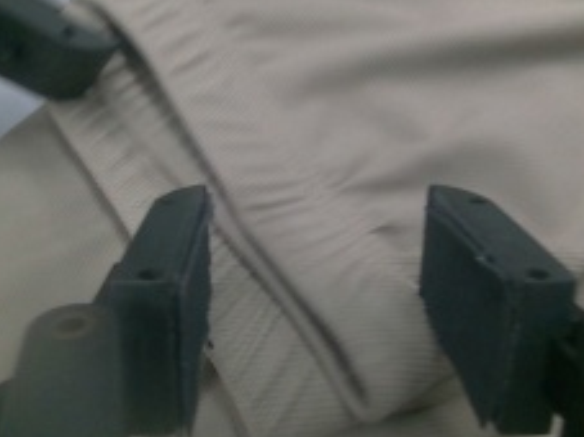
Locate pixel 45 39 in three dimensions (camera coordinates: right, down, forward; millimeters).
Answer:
(-57, -41, 124)

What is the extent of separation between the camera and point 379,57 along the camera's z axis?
139 mm

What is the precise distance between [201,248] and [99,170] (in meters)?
0.054

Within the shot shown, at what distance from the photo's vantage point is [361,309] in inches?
3.83

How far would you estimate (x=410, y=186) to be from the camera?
118 millimetres

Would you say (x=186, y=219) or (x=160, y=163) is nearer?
(x=186, y=219)

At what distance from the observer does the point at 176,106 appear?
0.124 m

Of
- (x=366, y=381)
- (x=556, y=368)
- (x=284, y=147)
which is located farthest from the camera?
(x=284, y=147)

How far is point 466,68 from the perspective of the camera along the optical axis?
13.8 cm

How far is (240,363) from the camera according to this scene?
0.317ft

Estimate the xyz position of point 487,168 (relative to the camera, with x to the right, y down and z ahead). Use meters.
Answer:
(0.041, -0.011, 0.120)

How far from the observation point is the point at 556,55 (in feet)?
0.465

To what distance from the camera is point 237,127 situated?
0.402 ft

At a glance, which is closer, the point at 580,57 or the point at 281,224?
the point at 281,224

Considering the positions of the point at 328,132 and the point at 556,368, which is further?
the point at 328,132

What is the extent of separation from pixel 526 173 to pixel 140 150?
8.4 centimetres

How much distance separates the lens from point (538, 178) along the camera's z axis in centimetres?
11.7

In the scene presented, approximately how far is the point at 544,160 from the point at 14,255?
11.5 centimetres

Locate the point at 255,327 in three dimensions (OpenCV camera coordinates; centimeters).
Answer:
(-0.7, 1.9, 10.0)

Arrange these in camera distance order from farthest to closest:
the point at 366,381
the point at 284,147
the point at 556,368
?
the point at 284,147 > the point at 366,381 > the point at 556,368

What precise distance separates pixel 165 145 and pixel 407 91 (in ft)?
0.192

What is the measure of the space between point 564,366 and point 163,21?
0.390ft
